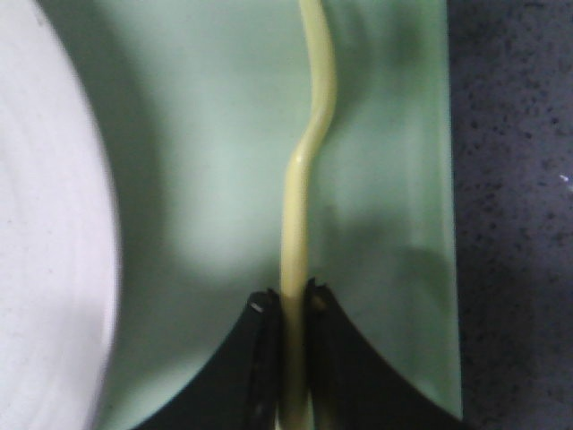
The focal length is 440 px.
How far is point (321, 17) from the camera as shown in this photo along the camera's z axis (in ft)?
0.415

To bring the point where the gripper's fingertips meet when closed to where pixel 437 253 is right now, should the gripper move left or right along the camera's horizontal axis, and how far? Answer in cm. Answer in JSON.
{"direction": "right", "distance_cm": 4.1}

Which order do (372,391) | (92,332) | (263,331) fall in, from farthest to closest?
(92,332) > (263,331) > (372,391)

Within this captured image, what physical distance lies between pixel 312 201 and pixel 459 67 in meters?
0.059

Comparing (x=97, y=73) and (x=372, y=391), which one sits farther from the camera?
(x=97, y=73)

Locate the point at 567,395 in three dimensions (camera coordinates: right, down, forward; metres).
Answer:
(0.084, 0.056, 0.131)

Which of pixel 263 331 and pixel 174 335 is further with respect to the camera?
pixel 174 335

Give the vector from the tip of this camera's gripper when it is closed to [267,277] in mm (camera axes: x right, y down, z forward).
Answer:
(-8, -11, 13)

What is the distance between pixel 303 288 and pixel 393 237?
3.1cm

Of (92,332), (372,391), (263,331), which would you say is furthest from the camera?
(92,332)

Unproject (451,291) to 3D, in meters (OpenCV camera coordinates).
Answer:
(0.048, 0.025, 0.126)

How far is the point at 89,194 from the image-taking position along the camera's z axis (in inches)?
4.36

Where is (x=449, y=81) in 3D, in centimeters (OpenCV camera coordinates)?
(4.9, -3.6, 13.1)

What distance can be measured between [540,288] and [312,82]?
90 mm

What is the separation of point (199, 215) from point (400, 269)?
61 millimetres

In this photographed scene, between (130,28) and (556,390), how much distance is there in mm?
164

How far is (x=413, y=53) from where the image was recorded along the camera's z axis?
0.128m

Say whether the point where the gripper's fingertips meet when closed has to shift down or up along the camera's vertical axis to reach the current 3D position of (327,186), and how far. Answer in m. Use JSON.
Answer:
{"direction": "up", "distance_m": 0.037}

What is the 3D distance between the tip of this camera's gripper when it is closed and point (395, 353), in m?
0.034

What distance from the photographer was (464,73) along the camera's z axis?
5.15 inches

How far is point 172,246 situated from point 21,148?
5.0 cm

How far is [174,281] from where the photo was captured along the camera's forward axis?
5.14 inches

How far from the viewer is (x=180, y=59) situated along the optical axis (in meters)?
0.130

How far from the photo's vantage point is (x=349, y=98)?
0.421ft

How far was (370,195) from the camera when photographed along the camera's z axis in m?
0.128

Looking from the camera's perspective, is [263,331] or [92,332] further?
[92,332]

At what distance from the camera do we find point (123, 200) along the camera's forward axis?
0.430ft
